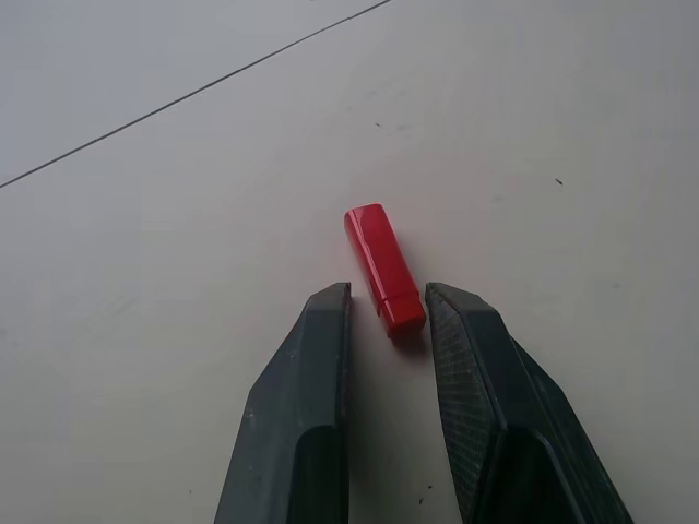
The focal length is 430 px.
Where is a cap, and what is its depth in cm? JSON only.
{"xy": [382, 269], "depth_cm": 9.9}
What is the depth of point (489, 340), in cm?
7.1
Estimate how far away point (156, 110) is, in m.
0.141
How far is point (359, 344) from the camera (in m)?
0.101
